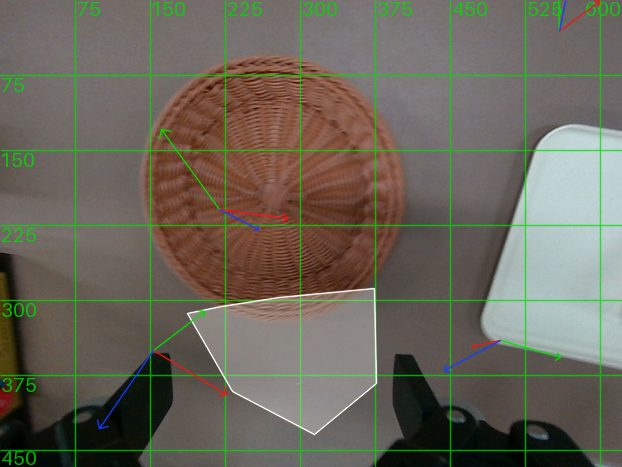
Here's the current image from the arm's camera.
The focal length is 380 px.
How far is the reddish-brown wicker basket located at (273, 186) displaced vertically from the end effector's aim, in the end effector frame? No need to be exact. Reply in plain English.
Looks like 7 centimetres up.
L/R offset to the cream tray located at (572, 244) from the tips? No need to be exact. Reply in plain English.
31 centimetres right, more or less.
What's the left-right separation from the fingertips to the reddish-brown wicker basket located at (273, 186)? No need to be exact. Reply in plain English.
It's 3 centimetres left.
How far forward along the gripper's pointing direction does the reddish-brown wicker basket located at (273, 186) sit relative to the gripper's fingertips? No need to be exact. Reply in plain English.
30 centimetres or so.
